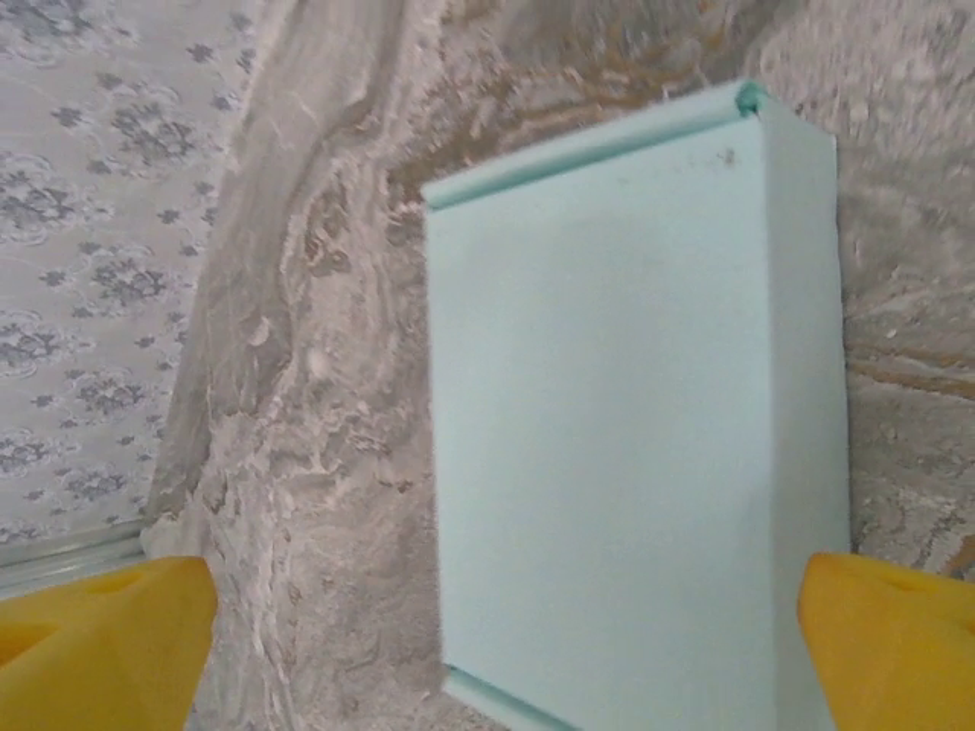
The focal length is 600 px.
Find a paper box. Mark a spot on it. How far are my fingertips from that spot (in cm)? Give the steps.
Where the fingertips would meet: pixel (503, 591), depth ~ 9.3 cm
Paper box: pixel (632, 428), depth ~ 13.1 cm
Ahead = object depth - fingertip depth = 13.1 - 9.3 = 3.8 cm
Right of the fingertips ~ 2.9 cm
Down from the fingertips ~ -2.1 cm
Straight-line distance = sqrt(ahead**2 + right**2 + down**2) = sqrt(3.8**2 + 2.9**2 + (-2.1)**2) = 5.2 cm
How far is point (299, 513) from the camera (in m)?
0.340
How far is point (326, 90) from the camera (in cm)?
29.6
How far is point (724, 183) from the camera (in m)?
0.115
